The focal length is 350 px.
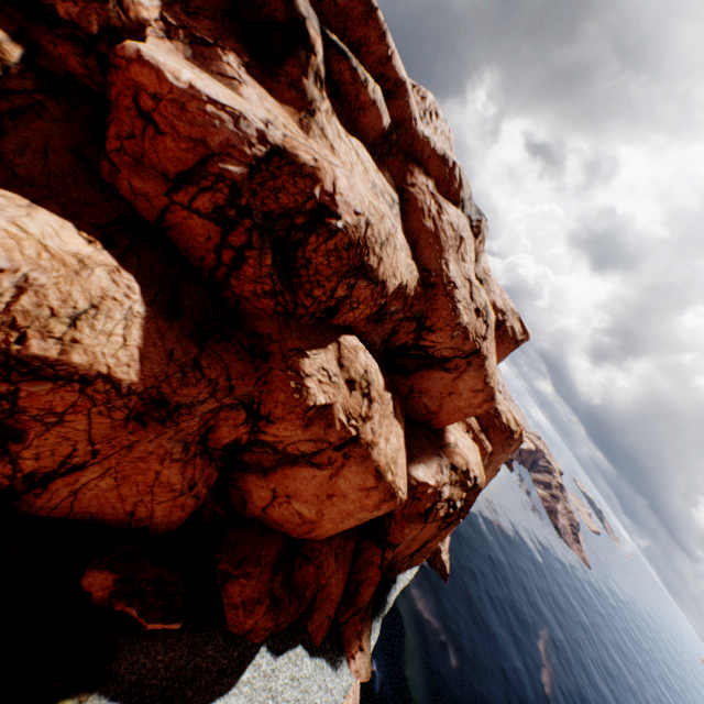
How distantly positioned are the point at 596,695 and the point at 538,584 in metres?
18.8

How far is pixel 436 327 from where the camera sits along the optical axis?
29.7 metres

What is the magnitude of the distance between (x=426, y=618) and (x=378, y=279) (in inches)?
1658

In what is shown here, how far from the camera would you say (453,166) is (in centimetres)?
3125

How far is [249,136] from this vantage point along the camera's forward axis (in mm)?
17250

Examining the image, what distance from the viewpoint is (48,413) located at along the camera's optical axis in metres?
13.0

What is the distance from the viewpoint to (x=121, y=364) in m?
14.0

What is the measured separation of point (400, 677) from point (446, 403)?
26.8 metres

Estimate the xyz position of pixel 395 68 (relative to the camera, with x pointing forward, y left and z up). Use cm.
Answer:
(2711, -335, 2181)

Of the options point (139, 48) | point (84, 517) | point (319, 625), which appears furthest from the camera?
point (319, 625)

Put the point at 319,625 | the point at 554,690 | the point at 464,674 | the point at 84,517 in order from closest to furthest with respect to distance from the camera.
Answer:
the point at 84,517 < the point at 319,625 < the point at 464,674 < the point at 554,690

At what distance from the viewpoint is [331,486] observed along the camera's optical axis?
966 inches

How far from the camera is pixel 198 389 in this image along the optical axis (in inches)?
715

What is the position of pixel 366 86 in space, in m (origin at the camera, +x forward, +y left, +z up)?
(24.72, -1.04, 18.65)

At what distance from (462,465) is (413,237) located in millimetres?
22851

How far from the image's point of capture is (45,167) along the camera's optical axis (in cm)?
1462

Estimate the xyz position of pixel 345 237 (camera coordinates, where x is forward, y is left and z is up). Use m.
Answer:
(19.19, 0.33, 6.27)

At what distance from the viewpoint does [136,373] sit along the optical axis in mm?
14594

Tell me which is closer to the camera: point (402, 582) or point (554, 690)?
point (402, 582)

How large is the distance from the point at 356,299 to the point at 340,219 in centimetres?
509

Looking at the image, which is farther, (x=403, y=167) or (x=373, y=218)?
(x=403, y=167)

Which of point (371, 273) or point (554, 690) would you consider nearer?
point (371, 273)

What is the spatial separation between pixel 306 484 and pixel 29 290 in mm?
18617
